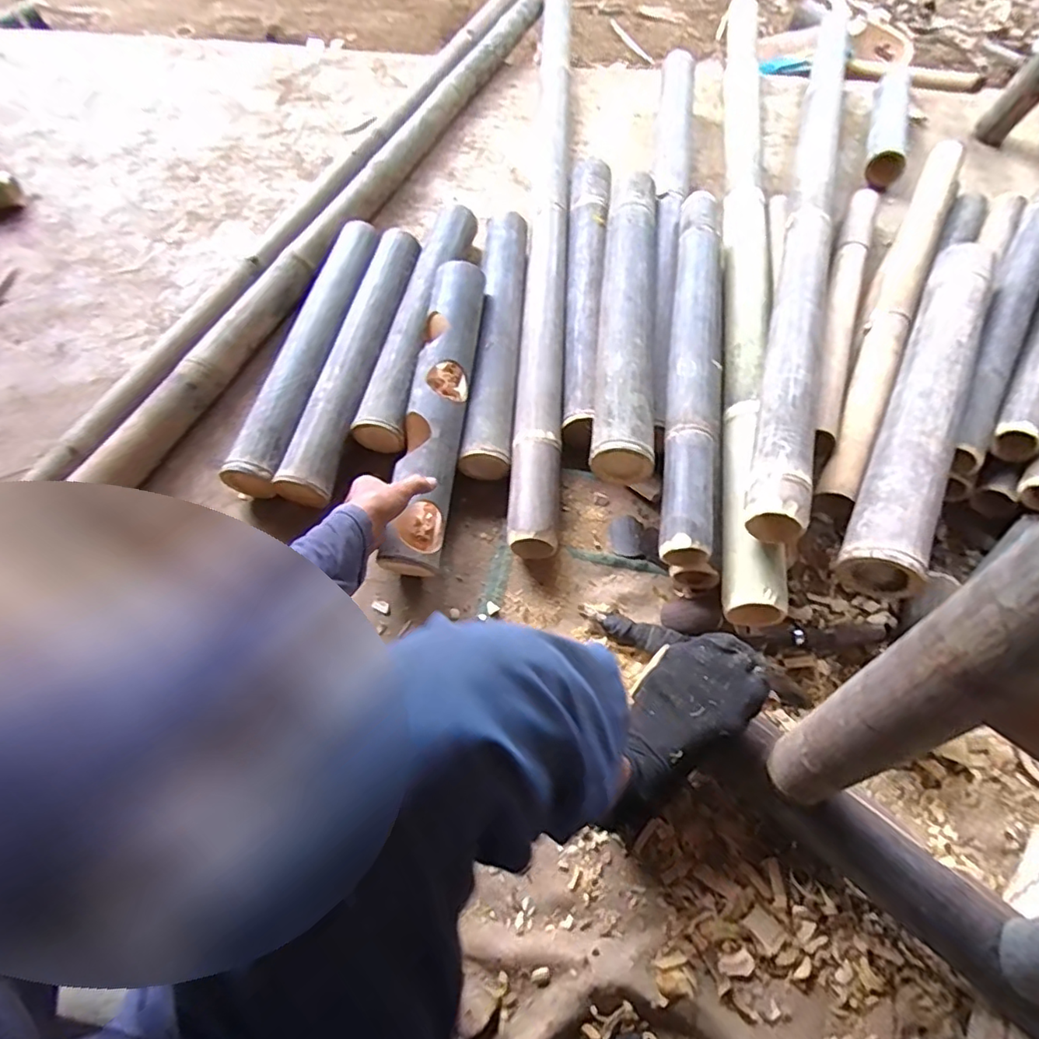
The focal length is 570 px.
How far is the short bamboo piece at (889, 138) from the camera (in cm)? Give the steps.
Edge pixels: (892, 70), (882, 192)
Physical size: about 25.5 cm
Size in the image = sqrt((892 - 882)^2 + (192 - 70)^2) = 122 px
Depth = focal length * physical size / size in the image = 570 * 25.5 / 122 = 119.1 cm
